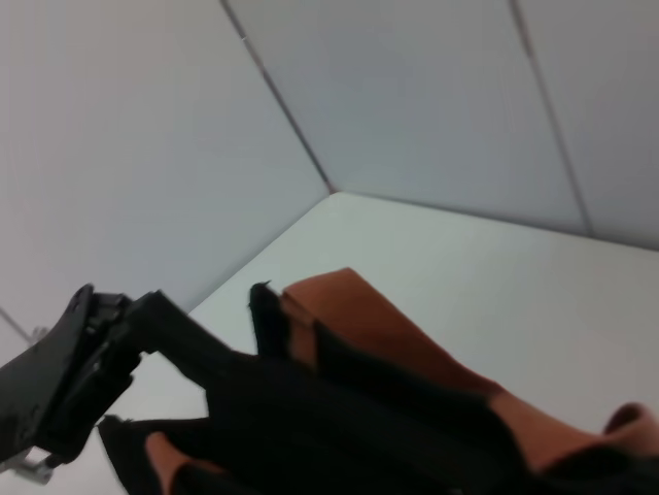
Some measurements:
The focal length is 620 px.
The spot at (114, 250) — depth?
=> 74.5 cm.
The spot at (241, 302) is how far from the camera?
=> 73.0 cm.
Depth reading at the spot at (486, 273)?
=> 55.1 cm.
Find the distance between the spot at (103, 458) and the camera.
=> 62.6 cm.
